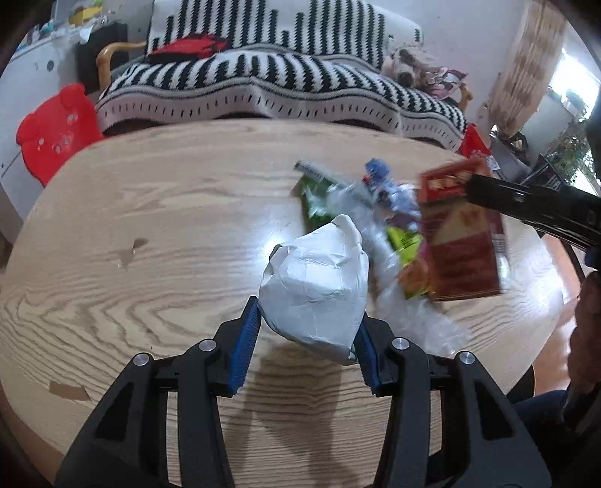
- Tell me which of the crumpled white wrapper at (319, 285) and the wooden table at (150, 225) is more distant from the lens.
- the wooden table
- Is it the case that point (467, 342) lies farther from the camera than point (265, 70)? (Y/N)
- N
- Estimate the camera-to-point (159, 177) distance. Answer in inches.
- about 10.4 in
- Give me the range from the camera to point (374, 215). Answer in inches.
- about 9.0 in
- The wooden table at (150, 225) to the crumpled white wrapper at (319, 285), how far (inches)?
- about 8.6 in
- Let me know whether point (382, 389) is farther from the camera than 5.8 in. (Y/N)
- N
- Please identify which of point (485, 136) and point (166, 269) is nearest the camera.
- point (166, 269)
